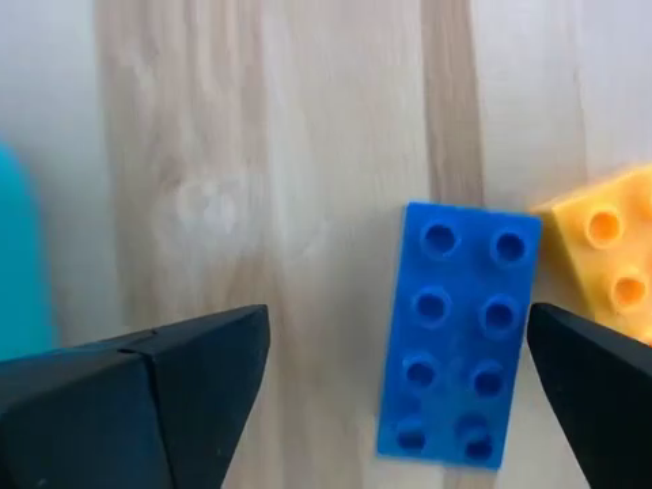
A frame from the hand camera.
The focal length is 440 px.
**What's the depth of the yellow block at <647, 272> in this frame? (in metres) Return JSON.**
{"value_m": 0.100}

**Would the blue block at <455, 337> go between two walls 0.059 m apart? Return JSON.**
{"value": true}

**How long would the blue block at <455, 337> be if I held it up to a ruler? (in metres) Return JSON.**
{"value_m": 0.059}

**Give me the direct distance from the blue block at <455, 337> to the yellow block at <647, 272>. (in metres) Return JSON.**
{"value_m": 0.047}

